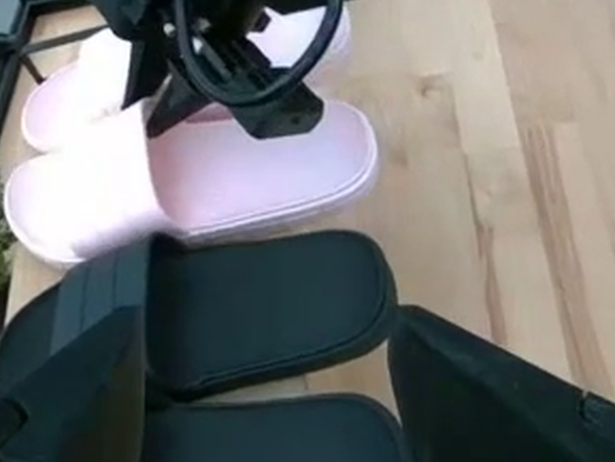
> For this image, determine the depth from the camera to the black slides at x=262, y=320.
Its depth is about 378 mm.
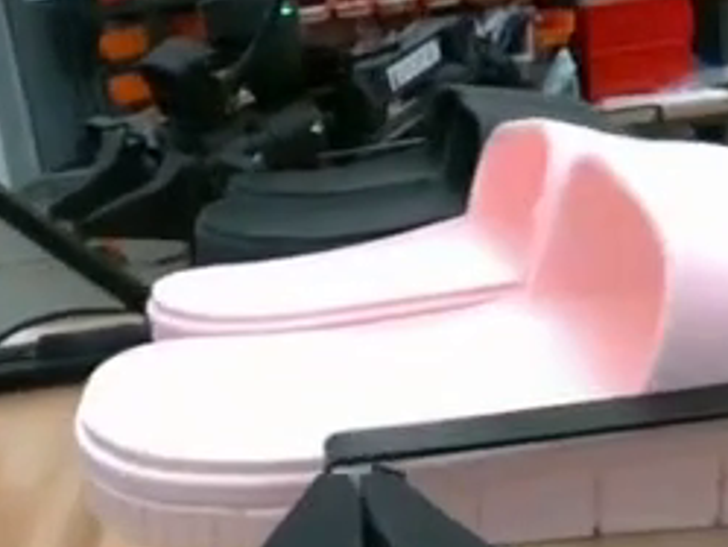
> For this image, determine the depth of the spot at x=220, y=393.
Its depth is about 214 mm.
